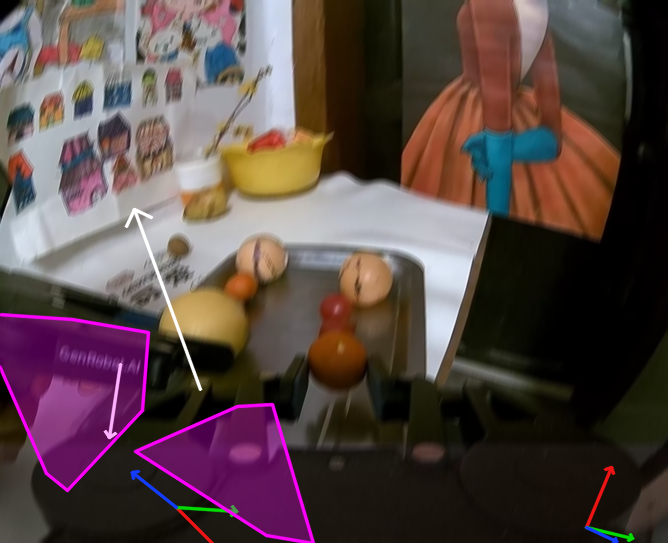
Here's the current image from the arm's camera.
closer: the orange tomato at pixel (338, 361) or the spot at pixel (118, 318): the orange tomato at pixel (338, 361)
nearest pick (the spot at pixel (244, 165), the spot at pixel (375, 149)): the spot at pixel (244, 165)
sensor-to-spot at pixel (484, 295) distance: 87.2 cm
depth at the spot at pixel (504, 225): 73.8 cm
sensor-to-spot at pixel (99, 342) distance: 8.6 cm
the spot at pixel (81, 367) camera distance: 8.1 cm
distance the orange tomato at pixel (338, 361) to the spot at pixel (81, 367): 10.6 cm
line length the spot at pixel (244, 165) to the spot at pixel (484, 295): 75.3 cm
